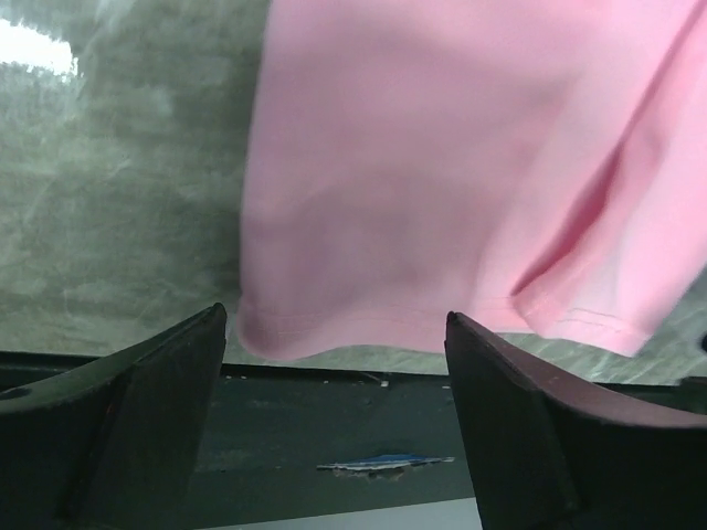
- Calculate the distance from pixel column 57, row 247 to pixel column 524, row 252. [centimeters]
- 18.7 cm
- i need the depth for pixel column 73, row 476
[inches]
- 2.7 in
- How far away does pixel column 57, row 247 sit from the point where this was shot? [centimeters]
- 14.0 cm
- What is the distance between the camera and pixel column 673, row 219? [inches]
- 8.0 in
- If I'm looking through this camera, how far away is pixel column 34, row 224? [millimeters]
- 133 mm
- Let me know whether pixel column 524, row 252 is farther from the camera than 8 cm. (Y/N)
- Y
